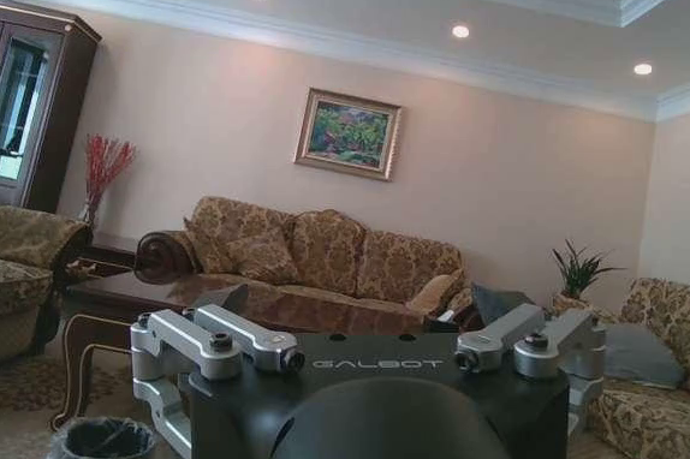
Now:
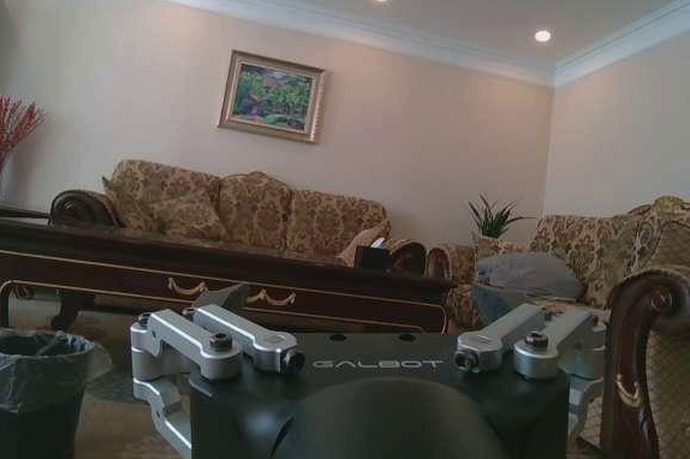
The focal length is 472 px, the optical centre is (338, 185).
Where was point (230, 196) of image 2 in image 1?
[303, 235]
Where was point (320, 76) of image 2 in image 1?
[396, 112]
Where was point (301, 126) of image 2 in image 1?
[376, 164]
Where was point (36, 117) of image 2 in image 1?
[130, 154]
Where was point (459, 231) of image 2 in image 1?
[540, 278]
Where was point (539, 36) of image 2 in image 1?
[639, 70]
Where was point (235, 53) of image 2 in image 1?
[312, 91]
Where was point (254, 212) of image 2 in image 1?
[326, 251]
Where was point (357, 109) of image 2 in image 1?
[434, 147]
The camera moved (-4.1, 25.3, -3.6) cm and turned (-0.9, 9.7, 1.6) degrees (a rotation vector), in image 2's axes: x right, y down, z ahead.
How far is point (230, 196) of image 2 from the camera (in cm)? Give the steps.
Same point in image 1: (303, 235)
Lens distortion: small
With the camera's turn undone = (303, 235) rotated by (0.9, -9.7, -1.6) degrees = (222, 231)
Parallax in y = 231 − 196 = 35 px
Pixels from centre = 231 − 185 = 46 px
Depth = (focal length × move down − pixels from centre × move ahead) ÷ parallax = (472 × 25.3 − 46 × (-3.6)) ÷ 35 = (11941.6 − (-165.6)) ÷ 35 = 12107.2 ÷ 35 = 345.9 cm
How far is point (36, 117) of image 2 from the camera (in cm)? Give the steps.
Same point in image 1: (130, 154)
Lens distortion: small
With the camera's turn undone = (130, 154) rotated by (0.9, -9.7, -1.6) degrees = (24, 151)
Parallax in y = 151 − 117 = 34 px
Pixels from centre = 151 − 185 = -34 px
Depth = (focal length × move down − pixels from centre × move ahead) ÷ parallax = (472 × 25.3 − (-34) × (-3.6)) ÷ 34 = (11941.6 − 122.4) ÷ 34 = 11819.2 ÷ 34 = 347.6 cm
